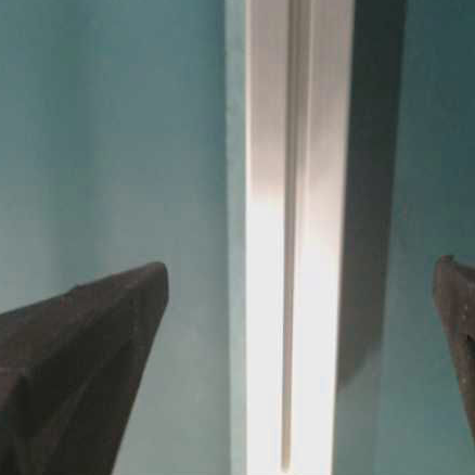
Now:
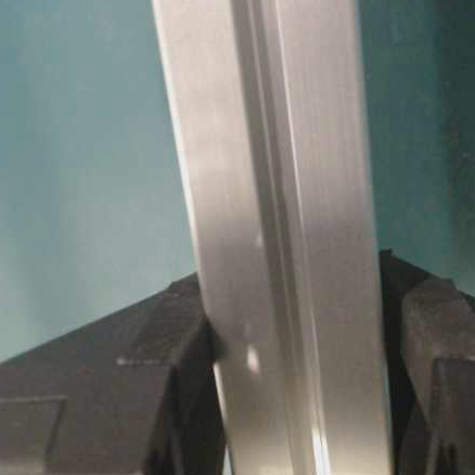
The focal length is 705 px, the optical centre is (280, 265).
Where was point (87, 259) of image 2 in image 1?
[128, 249]
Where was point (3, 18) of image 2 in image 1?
[108, 67]
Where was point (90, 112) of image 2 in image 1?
[156, 143]
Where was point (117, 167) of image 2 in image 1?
[167, 186]
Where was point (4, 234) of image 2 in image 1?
[69, 220]
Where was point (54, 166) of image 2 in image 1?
[120, 176]
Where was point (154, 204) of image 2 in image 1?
[188, 217]
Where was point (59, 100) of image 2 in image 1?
[135, 130]
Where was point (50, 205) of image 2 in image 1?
[110, 204]
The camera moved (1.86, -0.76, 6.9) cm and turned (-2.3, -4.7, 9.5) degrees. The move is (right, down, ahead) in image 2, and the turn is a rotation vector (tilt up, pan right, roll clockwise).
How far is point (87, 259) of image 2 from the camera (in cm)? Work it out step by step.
Same point in image 1: (128, 249)
Lens distortion: small
Corrected for the turn = (128, 249) rotated by (2.3, 4.7, -9.5) degrees = (184, 241)
Disparity in x = 184 - 87 = 97 px
Pixels from centre = 184 - 280 = -96 px
Depth = (focal length * move right - pixels from centre * move ahead) / disparity = (705 * 1.86 - (-96) * 6.9) / 97 = (1311.3 - (-662.4)) / 97 = 1973.7 / 97 = 20.3 cm
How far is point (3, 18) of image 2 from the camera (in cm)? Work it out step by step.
Same point in image 1: (108, 67)
Lens distortion: small
Corrected for the turn = (108, 67) rotated by (2.3, 4.7, -9.5) degrees = (134, 66)
Disparity in x = 134 - 3 = 131 px
Pixels from centre = 134 - 280 = -146 px
Depth = (focal length * move right - pixels from centre * move ahead) / disparity = (705 * 1.86 - (-146) * 6.9) / 131 = (1311.3 - (-1007.4)) / 131 = 2318.7 / 131 = 17.7 cm
